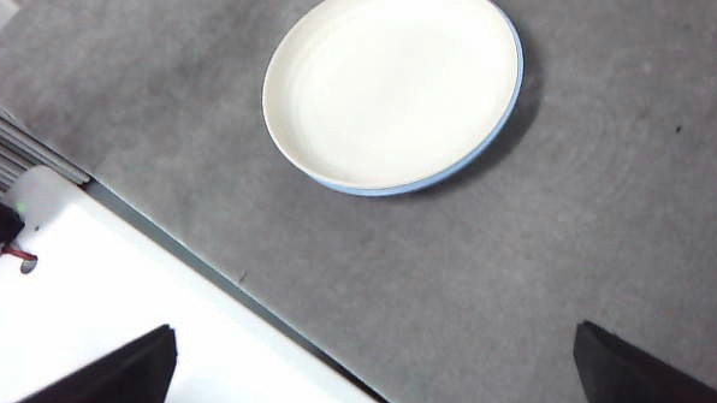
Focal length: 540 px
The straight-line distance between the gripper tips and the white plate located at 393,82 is 35.2 centimetres.
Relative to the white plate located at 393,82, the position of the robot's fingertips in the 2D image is lower.
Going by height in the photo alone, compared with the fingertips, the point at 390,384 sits lower.
